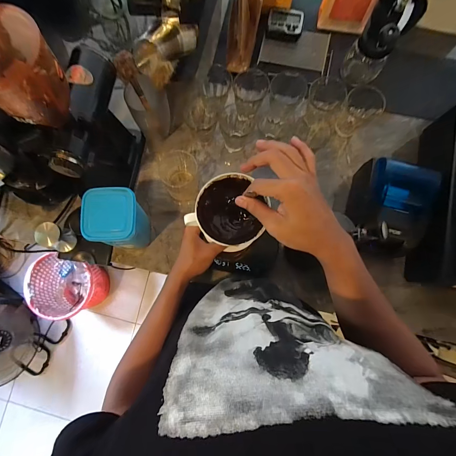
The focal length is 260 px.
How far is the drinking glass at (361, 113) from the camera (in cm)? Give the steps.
Edge pixels: (334, 129), (382, 93)
Actual size across the line of sight ≈ 13.7 cm
Size in the image = √((382 - 334)² + (129 - 93)²) = 60 px
Distance from the camera = focal length · actual size / size in the image = 260 · 13.7 / 60 = 59.4 cm
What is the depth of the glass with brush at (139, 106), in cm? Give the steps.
Edge pixels: (121, 50), (165, 138)
Actual size across the line of sight ≈ 21.6 cm
Size in the image = √((165 - 121)² + (138 - 50)²) = 98 px
Distance from the camera = focal length · actual size / size in the image = 260 · 21.6 / 98 = 57.3 cm
